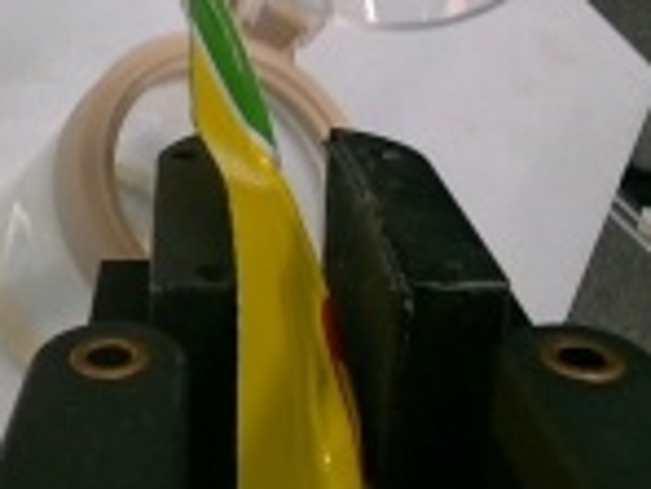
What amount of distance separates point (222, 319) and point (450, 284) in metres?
0.019

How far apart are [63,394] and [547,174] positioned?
0.379m

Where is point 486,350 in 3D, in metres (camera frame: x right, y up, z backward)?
(0.013, -0.009, -0.083)

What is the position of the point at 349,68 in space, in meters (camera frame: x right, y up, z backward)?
(0.008, 0.070, -0.384)

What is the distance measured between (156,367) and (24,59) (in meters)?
0.260

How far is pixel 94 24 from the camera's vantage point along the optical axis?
1.070 feet

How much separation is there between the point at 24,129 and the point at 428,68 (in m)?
0.180

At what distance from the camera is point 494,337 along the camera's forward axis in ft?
0.270

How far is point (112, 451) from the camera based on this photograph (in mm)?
64

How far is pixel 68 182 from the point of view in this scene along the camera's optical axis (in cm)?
21.3

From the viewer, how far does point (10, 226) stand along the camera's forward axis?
0.939 ft

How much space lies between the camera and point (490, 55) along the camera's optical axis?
0.430 metres

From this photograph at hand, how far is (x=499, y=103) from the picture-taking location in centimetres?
42.4

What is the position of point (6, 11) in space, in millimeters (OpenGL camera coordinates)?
(-108, 79, -309)

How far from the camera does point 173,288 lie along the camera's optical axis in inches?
3.22

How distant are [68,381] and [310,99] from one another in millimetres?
183

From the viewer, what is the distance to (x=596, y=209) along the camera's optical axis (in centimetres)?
43.7

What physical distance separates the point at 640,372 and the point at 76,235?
6.15 inches
